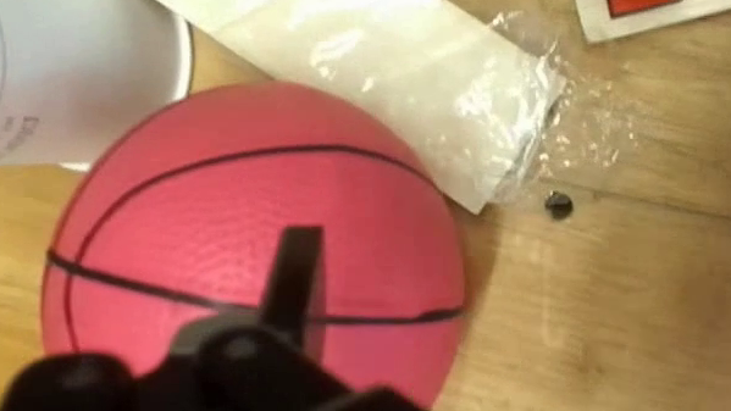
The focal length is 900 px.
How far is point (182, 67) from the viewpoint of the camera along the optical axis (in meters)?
0.327

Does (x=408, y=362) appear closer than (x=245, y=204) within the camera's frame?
No

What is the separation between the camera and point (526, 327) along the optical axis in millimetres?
304

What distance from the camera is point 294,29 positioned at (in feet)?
0.944

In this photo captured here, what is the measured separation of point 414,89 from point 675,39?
8.3cm

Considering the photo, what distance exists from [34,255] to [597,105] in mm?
229

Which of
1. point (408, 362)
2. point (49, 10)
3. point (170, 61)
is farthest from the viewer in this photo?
point (170, 61)

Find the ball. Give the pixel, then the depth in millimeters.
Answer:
[186, 209], 221 millimeters

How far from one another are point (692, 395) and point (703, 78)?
0.102 metres

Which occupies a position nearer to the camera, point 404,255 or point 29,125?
point 404,255

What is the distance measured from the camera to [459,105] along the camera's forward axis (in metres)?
0.280

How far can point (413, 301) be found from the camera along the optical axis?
9.35 inches

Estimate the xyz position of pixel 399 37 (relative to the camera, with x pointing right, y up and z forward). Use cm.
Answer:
(1.1, 5.3, 28.0)

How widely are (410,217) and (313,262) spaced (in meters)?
0.098

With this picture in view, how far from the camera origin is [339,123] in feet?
0.786

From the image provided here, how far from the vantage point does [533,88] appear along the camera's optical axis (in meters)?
0.275

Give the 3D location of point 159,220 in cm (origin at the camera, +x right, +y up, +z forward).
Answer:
(-5.0, -0.3, 22.2)

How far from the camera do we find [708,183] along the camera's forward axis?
27.7 centimetres
